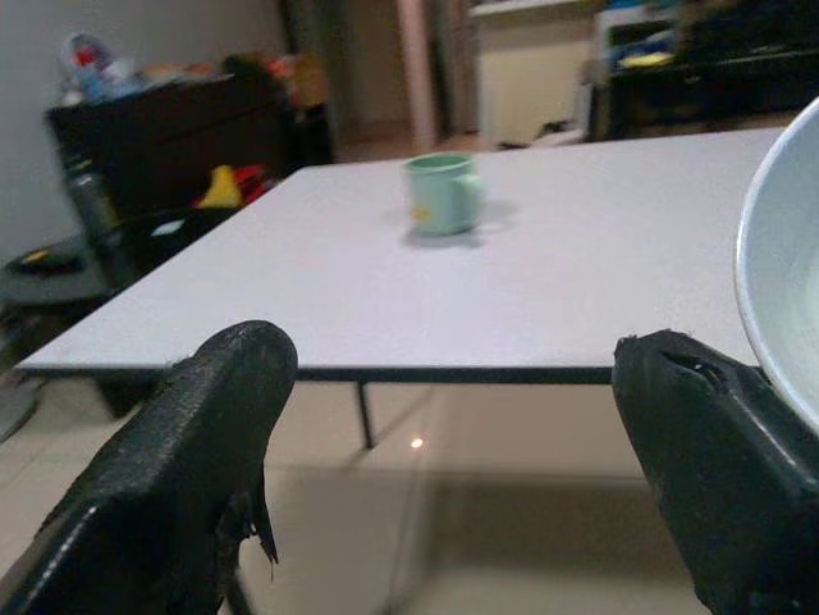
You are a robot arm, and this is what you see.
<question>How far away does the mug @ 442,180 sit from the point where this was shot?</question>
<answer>531 mm</answer>
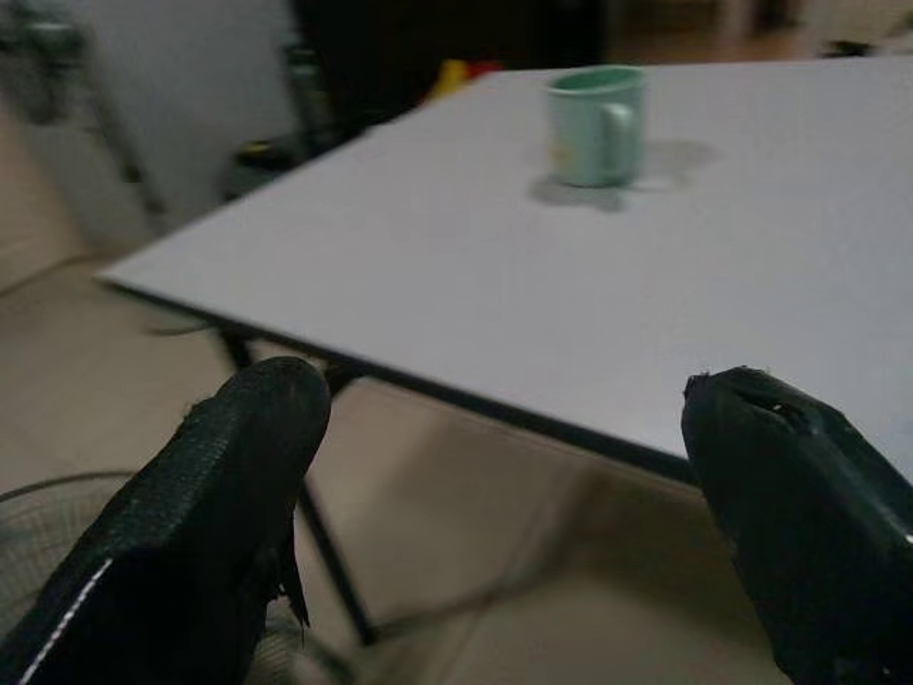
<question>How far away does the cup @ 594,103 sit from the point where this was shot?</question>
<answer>430 mm</answer>
